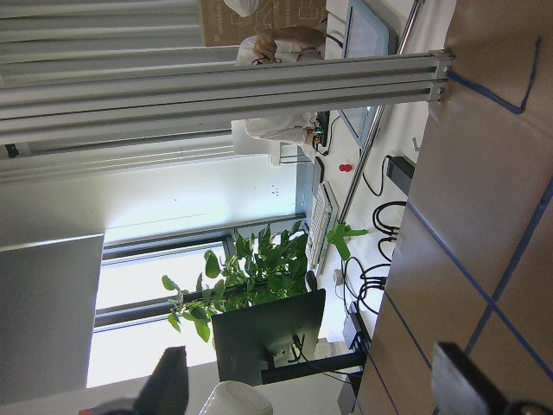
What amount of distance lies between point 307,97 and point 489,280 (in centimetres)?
34.8

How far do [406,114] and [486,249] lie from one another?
37.5cm

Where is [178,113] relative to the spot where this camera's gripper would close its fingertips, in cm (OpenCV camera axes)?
(-13.5, -17.4, 33.6)

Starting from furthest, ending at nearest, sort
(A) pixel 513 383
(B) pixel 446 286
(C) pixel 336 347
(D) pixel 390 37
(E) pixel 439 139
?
(C) pixel 336 347 > (D) pixel 390 37 > (B) pixel 446 286 > (E) pixel 439 139 > (A) pixel 513 383

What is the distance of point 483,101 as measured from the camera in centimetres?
50.7

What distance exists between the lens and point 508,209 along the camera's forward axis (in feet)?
1.62

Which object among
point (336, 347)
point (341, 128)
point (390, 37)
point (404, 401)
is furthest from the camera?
point (336, 347)

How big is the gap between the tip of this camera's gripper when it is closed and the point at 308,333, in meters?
1.09

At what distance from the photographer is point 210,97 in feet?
1.61

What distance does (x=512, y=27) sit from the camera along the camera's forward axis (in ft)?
1.47

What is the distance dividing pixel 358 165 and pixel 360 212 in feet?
0.78

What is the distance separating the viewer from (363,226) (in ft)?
3.67

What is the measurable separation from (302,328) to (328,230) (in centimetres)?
35.9

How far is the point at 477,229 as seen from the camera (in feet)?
1.82

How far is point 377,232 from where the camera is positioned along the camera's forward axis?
1.04 meters

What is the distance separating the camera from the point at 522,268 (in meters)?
0.48

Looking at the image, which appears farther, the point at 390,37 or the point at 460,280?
the point at 390,37

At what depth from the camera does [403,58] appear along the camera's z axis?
20.93 inches

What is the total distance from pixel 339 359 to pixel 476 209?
2.636 feet

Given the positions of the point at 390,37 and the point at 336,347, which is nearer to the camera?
the point at 390,37

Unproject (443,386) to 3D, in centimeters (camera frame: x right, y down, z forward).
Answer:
(5.6, 6.1, 13.6)

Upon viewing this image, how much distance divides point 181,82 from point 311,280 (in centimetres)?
129.7

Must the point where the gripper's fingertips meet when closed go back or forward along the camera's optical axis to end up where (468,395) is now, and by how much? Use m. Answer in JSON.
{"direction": "back", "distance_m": 0.042}

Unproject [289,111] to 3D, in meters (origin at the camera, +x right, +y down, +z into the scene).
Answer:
(0.015, -0.128, 0.532)

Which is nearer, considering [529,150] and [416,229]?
[529,150]

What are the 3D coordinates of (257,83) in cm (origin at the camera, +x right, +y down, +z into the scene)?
(-2.6, -15.4, 50.0)

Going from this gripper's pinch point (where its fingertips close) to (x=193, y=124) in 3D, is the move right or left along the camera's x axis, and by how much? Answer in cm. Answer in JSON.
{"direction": "left", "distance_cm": 11.9}
